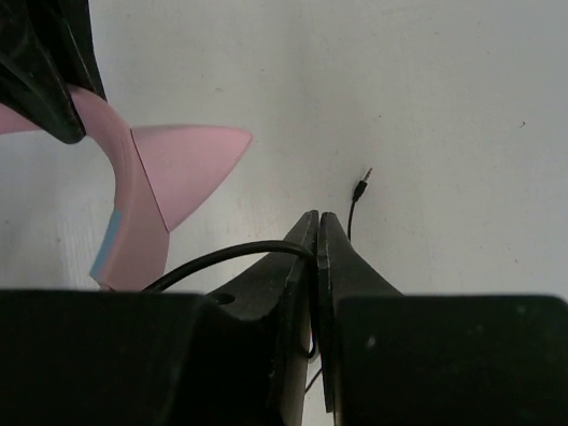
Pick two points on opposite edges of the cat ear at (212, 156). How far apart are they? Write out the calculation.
Real size ≈ 4.3 cm
Opposite edges: (148, 181), (249, 143)
Size in pixels = √((249 − 148)² + (181 − 143)²) = 108 px
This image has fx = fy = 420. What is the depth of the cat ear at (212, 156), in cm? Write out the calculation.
Depth = focal length × real size / size in pixels = 420 × 4.3 / 108 = 16.7 cm
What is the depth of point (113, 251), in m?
0.13
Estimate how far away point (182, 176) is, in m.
0.15
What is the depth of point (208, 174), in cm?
16.0
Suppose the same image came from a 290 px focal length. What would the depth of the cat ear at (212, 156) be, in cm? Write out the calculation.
Depth = focal length × real size / size in pixels = 290 × 4.3 / 108 = 11.5 cm
